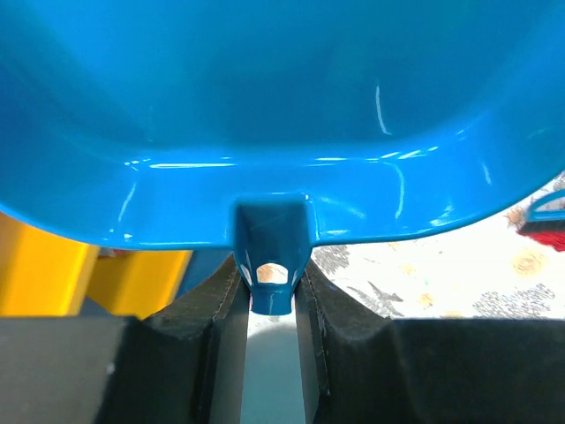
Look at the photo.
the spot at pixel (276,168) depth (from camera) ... 10 centimetres
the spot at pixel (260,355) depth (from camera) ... 39 centimetres
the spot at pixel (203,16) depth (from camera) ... 8 centimetres
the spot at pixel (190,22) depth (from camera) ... 8 centimetres
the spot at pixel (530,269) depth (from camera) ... 38 centimetres
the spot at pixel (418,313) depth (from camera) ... 43 centimetres
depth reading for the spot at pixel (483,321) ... 3 centimetres
